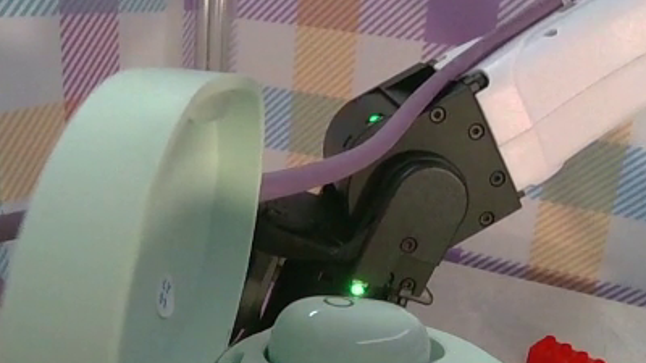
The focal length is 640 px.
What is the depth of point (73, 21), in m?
0.659
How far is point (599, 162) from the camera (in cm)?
76.8
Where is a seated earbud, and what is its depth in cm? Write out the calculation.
Location: (333, 344)
Opposite edges: (268, 343), (428, 343)
Span in the image = 428 - 268 = 160 px
Real span ≈ 2.1 cm
Depth = focal length × real span / span in the image = 640 × 2.1 / 160 = 8.4 cm
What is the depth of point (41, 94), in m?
0.636
